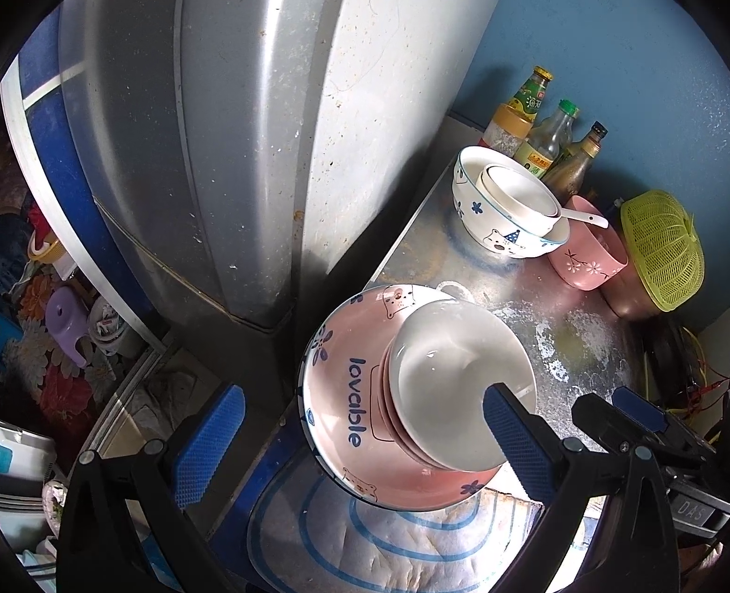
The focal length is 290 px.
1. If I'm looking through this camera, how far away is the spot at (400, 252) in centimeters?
34.5
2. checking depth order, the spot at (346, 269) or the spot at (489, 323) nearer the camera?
spot at (489, 323)
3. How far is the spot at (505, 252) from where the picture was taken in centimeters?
34.4
